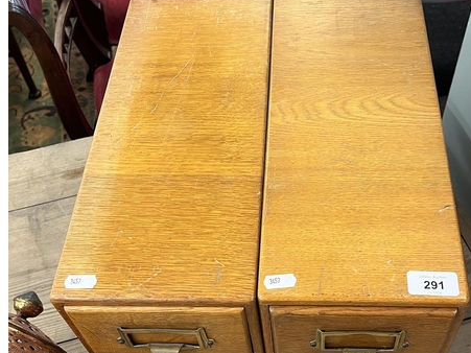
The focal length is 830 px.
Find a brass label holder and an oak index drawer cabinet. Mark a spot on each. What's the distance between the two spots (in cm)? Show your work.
Brass label holder: at (165, 349), depth ~ 73.1 cm
Oak index drawer cabinet: at (267, 206), depth ~ 73.5 cm
Gap across the image ~ 15.5 cm
Depth gap = 73.5 - 73.1 = 0.4 cm
Straight-line distance = sqrt(gap across the image**2 + depth gap**2) = sqrt(15.5**2 + 0.4**2) = 15.5 cm
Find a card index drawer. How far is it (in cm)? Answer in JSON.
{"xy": [163, 335], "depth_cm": 72.7}
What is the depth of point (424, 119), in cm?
78.4
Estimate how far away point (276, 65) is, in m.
0.845
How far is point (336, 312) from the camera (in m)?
0.684
